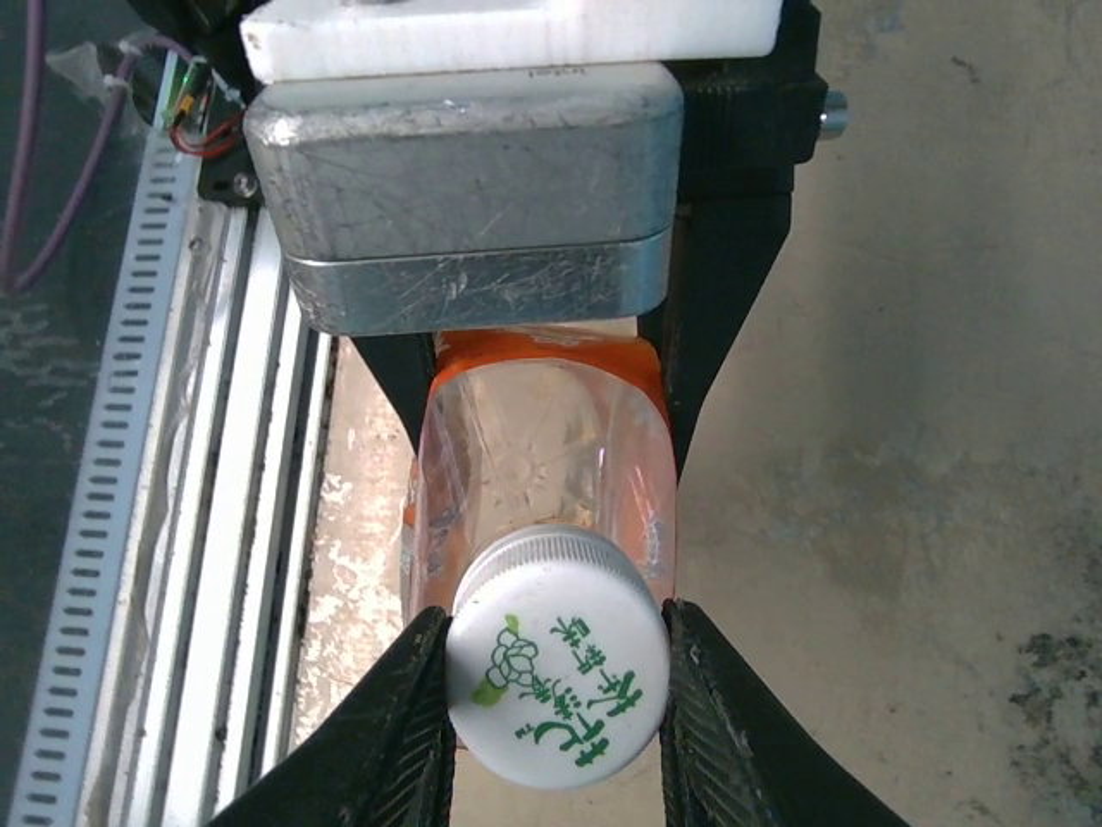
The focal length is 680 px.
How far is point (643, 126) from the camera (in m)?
0.060
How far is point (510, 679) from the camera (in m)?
0.085
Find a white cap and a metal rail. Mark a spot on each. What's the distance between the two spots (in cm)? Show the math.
White cap: at (555, 676), depth ≈ 8.4 cm
Metal rail: at (173, 431), depth ≈ 40.5 cm
Gap across the image ≈ 23.0 cm
Depth gap = 40.5 - 8.4 = 32.1 cm
Total distance = sqrt(gap across the image^2 + depth gap^2) = sqrt(23.0^2 + 32.1^2) = 39.5 cm
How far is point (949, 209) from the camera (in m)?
0.383
